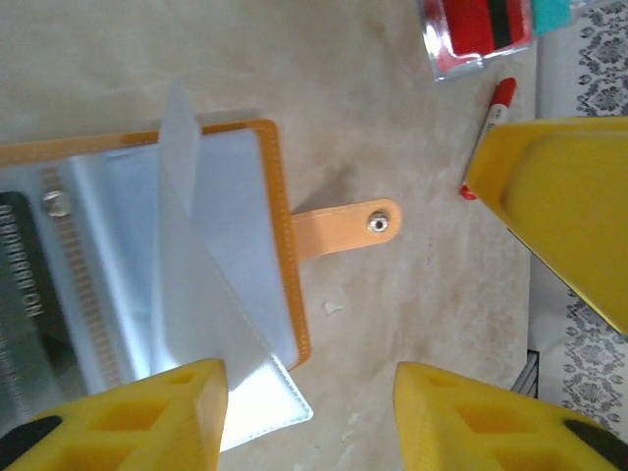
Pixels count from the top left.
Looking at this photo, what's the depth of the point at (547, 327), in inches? 23.1
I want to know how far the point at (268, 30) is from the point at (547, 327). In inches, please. 24.3
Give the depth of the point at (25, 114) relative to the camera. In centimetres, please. 9.6
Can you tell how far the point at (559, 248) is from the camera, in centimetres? 6.0
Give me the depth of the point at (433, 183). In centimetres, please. 27.5
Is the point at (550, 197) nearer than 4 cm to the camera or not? nope
